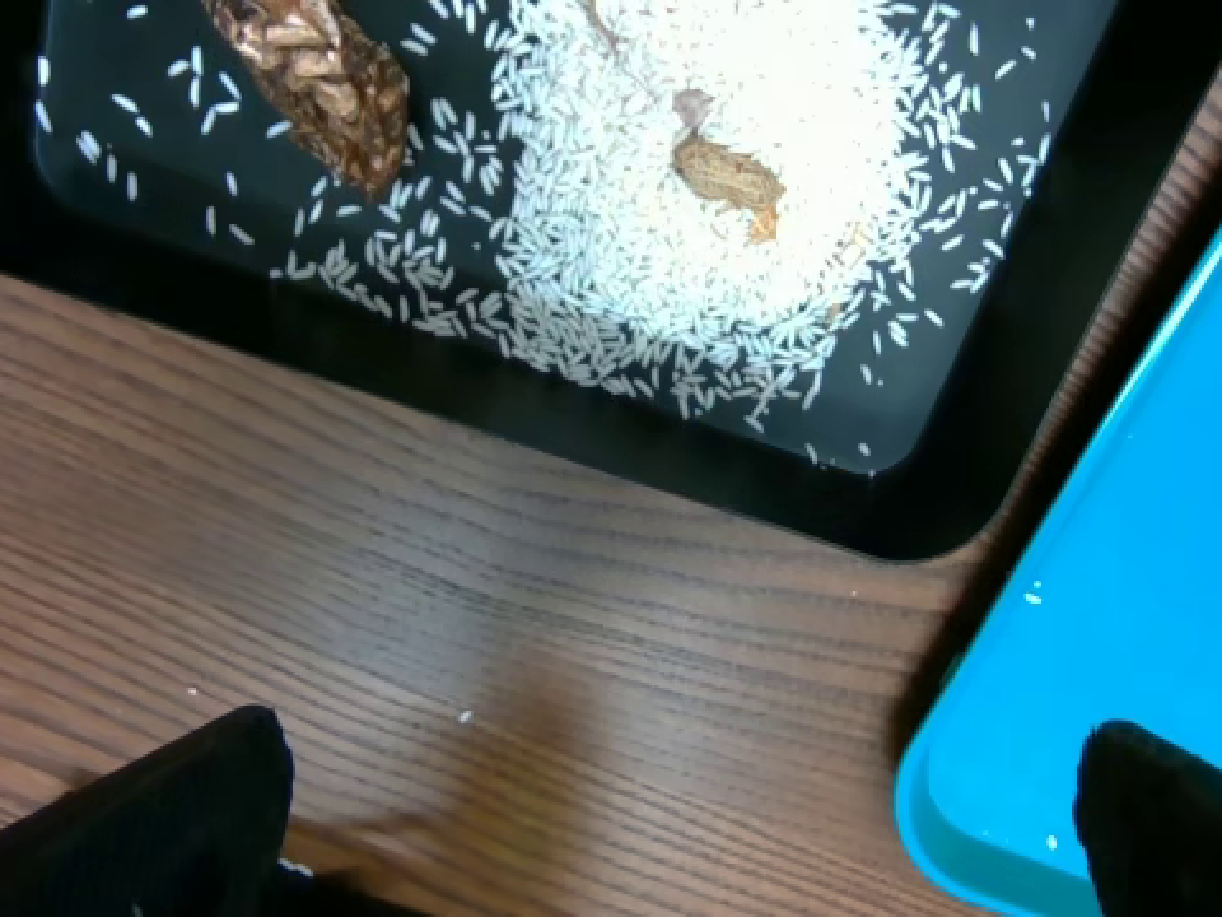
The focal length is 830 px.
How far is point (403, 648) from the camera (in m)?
0.257
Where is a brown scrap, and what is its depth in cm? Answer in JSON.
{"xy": [332, 80], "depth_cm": 18.1}
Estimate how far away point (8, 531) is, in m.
0.241
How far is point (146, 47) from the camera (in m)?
0.200
